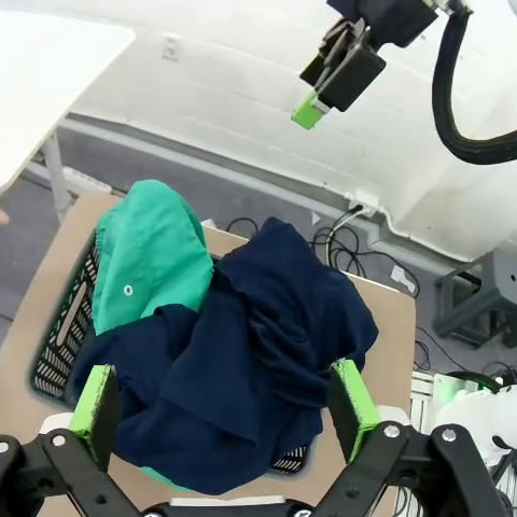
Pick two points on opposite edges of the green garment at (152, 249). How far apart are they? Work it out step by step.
True span ≈ 11.4 cm
Endpoints: (98, 263), (204, 237)
Span in pixels = √((204 − 98)² + (263 − 237)²) = 109 px
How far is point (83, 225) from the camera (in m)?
0.567
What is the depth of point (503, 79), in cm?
108.1
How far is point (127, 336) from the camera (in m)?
0.302
